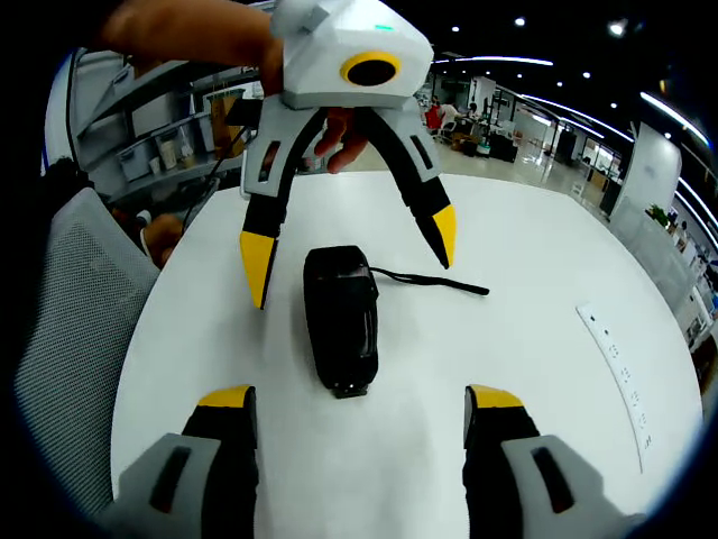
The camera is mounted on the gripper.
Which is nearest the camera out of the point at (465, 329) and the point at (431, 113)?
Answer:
point at (465, 329)
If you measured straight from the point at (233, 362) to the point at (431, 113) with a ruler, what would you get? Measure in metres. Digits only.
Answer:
4.880
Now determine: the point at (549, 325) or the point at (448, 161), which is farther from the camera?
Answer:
point at (448, 161)
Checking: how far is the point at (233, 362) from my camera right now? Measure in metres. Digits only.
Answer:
0.180
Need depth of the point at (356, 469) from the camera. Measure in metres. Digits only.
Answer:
0.125
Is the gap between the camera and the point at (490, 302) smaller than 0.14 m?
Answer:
no
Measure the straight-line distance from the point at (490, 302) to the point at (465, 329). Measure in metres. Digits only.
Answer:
0.057
